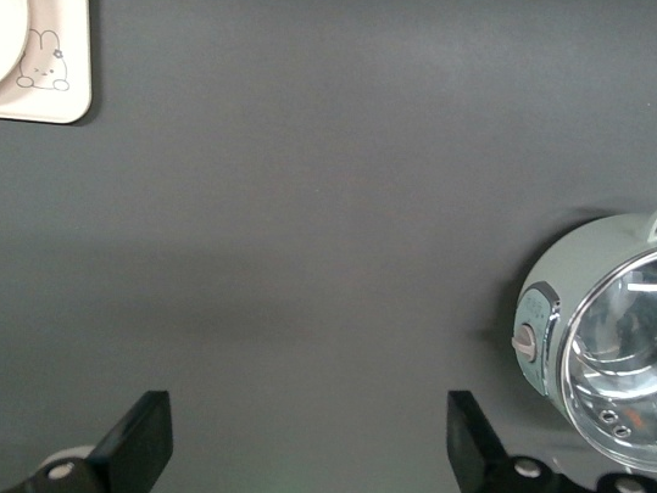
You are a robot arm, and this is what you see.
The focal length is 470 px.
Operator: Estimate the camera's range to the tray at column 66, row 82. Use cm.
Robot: 52.8
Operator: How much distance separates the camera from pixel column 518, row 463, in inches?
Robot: 4.3
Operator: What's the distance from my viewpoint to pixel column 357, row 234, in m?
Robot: 0.562
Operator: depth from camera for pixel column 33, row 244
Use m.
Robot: 0.578
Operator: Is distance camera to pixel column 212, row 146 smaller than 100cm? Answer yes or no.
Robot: yes
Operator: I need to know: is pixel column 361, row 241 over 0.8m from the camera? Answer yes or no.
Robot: no
